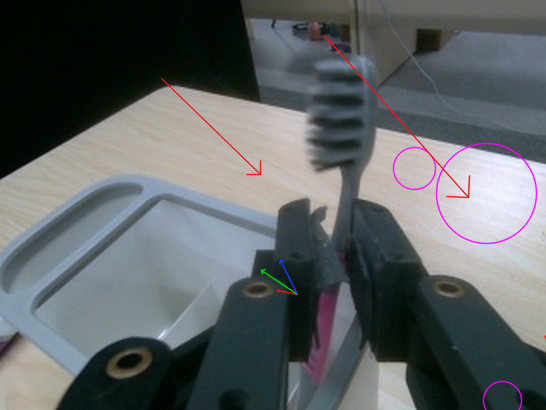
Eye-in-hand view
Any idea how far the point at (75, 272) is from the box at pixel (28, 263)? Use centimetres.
approx. 2.9 centimeters

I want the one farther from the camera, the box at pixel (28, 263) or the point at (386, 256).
the box at pixel (28, 263)

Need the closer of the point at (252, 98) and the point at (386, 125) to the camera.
the point at (252, 98)

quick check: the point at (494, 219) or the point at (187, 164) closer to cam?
the point at (494, 219)

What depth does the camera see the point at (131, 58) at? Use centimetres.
approx. 88.5 centimeters

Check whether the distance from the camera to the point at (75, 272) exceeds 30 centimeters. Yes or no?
no

